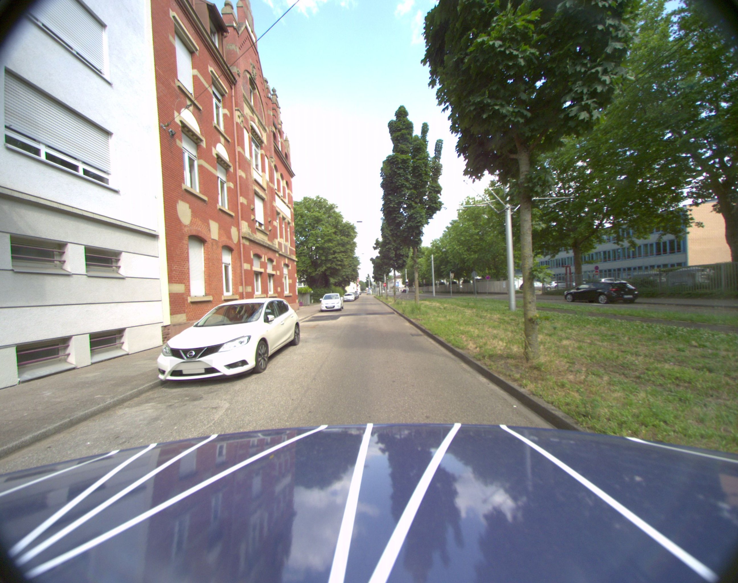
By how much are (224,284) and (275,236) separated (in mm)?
7140

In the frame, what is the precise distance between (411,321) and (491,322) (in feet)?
11.3

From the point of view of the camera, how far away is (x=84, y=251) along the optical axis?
19.9ft

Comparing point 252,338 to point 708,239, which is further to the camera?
point 708,239

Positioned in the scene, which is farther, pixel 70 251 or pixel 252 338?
pixel 70 251

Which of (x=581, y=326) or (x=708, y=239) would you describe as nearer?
(x=581, y=326)

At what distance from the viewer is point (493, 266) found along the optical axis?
129 ft

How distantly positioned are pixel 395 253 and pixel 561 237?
15.9m

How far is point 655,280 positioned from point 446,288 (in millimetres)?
45115

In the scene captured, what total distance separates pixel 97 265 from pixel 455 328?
10.6 metres

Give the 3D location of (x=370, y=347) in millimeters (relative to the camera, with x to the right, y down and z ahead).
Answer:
(13, 1580, 7741)

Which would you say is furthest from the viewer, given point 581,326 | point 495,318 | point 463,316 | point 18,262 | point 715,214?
point 715,214

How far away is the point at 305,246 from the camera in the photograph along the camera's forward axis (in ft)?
131

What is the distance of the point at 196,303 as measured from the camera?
9.80 meters

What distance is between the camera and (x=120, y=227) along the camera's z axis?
699 cm

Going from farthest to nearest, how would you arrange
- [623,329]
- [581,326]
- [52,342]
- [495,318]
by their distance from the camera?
[495,318] → [581,326] → [623,329] → [52,342]

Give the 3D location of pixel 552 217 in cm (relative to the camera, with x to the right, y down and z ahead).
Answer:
(1614, -681, 2299)

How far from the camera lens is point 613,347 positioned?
5942mm

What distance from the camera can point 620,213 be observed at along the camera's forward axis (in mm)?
21964

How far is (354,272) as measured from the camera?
68535 mm

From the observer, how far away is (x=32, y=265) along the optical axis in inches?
206

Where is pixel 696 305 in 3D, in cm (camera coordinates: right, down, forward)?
(1678, 59, 1333)

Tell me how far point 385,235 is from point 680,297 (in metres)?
20.3
